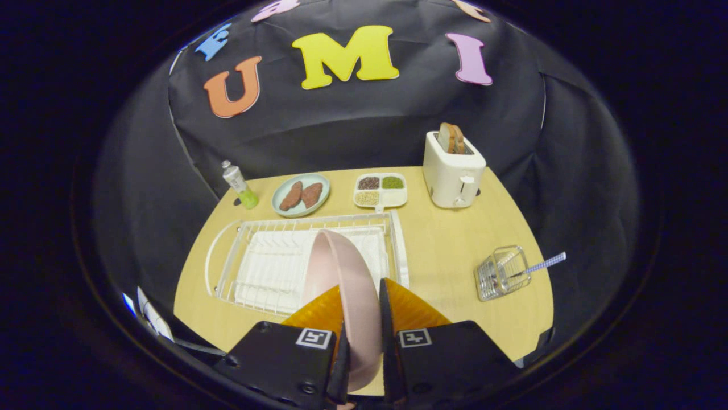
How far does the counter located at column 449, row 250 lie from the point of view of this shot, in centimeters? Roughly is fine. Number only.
39
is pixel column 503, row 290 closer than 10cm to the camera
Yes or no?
no
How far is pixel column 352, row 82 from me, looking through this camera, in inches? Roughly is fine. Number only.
19
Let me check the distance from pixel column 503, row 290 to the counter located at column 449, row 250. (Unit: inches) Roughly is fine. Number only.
7
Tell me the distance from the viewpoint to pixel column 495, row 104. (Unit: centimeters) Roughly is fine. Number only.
49
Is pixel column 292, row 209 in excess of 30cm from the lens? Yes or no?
yes
